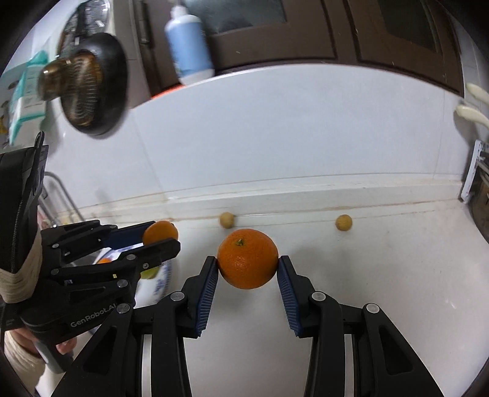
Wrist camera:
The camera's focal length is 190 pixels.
[request] What's the larger orange at (x=248, y=259)'s width in centimetres? No need to be exact. Tell me briefly.
[reply] Around 4 cm across.
[request] Estimate the distance that separates the small orange at (x=160, y=232) and the larger orange at (x=248, y=259). Give it in centimetres. No need to be exact. Answer in a sentence.
[reply] My estimate is 9 cm.
[request] How far away does the larger orange at (x=248, y=259) sit from the point where this was shot in centimetres? No need to be exact. Answer in a sentence.
[reply] The depth is 11 cm.
[request] How far away from the viewer does the small orange at (x=160, y=232) sit in centimetres? No need to be exact. Answer in a sentence.
[reply] The depth is 15 cm.
